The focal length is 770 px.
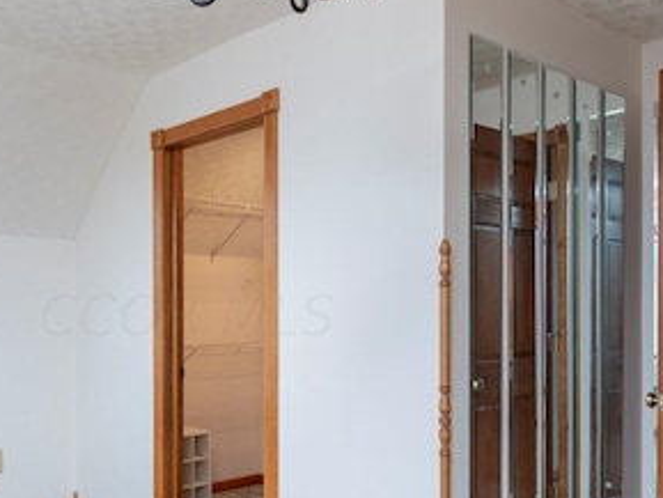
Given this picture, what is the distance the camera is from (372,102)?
2846 mm

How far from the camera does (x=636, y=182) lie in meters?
3.60

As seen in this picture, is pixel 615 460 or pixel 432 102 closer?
pixel 432 102

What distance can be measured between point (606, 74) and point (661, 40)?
0.38m

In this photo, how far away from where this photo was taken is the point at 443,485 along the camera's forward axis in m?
2.55

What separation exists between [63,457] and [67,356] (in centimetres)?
57

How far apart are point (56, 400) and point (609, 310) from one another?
109 inches

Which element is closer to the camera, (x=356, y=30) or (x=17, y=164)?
(x=356, y=30)

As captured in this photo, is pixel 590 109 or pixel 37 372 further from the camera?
pixel 37 372

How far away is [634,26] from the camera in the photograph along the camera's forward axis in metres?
3.52

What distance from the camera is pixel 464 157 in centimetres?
272

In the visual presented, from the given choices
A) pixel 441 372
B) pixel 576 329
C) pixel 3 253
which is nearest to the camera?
pixel 441 372

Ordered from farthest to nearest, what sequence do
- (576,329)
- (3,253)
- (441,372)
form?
(3,253) > (576,329) > (441,372)

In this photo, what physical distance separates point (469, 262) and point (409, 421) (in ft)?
1.87

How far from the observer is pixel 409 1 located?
275cm

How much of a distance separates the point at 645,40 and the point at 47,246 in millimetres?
3034

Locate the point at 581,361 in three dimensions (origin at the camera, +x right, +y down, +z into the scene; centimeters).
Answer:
(95, 45, 322)

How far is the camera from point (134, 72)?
3.71m

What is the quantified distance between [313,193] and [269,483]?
3.89ft

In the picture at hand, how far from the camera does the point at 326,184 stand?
297cm

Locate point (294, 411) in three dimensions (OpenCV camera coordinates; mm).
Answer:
(-151, 647, 3022)

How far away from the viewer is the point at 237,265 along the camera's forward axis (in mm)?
5254

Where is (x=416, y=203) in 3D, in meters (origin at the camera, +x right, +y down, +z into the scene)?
(0.27, -0.15, 2.70)
